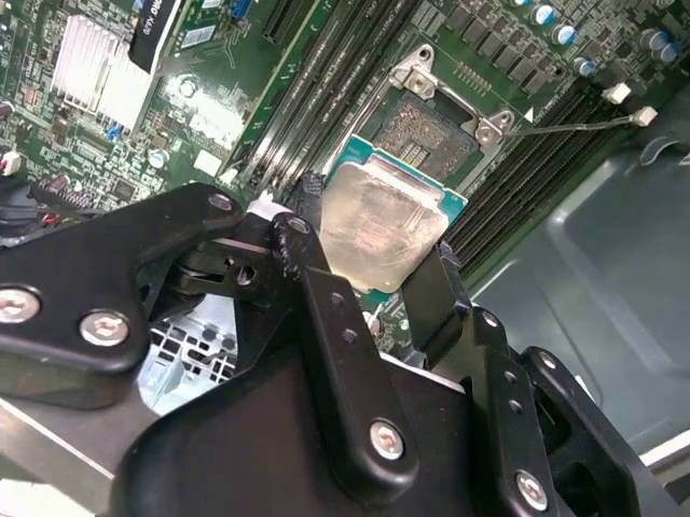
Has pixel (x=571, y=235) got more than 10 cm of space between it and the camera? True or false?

True.

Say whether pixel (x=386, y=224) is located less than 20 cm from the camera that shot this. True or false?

True.

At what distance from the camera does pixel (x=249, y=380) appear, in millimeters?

Estimated at 68 mm.

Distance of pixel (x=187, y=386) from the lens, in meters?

0.235 m.

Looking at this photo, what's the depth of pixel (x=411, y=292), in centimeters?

Somewhere near 15.0 cm.

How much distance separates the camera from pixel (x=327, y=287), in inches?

3.5 in from the camera.

